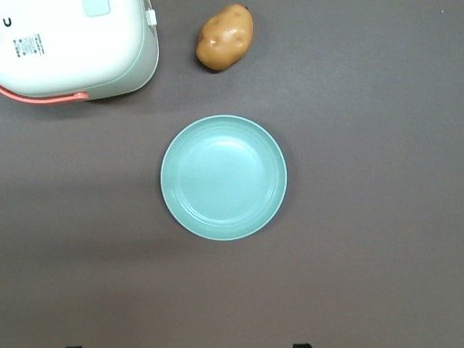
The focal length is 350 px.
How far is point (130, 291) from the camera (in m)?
0.63
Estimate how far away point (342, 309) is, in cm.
63.6
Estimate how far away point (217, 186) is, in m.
0.58
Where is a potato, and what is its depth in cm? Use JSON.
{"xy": [225, 38], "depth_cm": 48.0}
